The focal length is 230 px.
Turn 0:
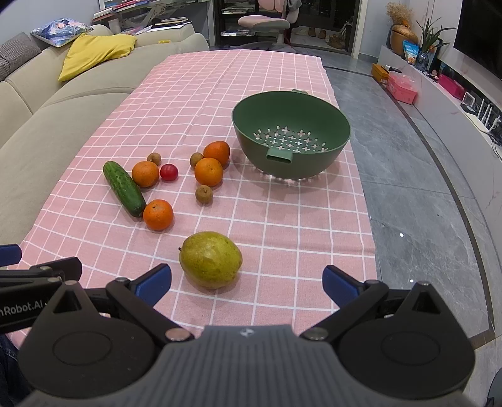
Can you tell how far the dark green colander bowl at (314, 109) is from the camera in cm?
41.1

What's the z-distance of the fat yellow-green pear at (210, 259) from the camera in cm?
23.3

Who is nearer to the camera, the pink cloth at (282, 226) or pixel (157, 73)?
pink cloth at (282, 226)

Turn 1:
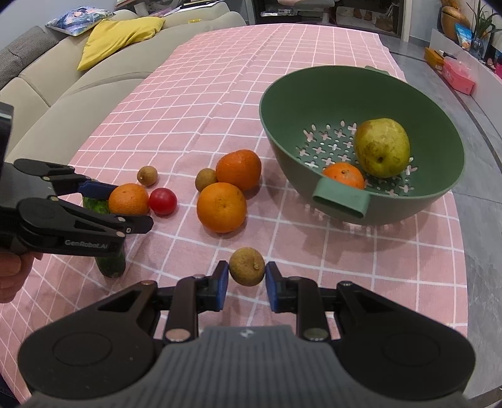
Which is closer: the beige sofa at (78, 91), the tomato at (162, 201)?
tomato

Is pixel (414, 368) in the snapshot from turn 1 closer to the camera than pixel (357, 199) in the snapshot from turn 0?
yes

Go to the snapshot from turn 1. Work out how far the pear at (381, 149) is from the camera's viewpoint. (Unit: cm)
18.6

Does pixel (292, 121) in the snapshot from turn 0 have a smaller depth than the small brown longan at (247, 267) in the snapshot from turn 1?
no

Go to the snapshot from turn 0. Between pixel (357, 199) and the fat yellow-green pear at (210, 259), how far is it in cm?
25.8

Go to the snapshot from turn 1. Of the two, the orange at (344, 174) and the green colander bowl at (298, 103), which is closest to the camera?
orange

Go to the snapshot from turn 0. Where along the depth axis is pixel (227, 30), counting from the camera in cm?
217.7

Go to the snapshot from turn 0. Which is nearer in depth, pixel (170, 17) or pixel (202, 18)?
pixel (170, 17)

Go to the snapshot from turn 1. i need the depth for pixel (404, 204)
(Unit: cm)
12.6

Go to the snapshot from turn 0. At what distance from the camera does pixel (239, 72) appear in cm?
67.7

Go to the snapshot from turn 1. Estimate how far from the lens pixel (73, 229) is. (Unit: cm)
12.5

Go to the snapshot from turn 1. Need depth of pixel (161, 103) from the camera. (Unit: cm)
39.6

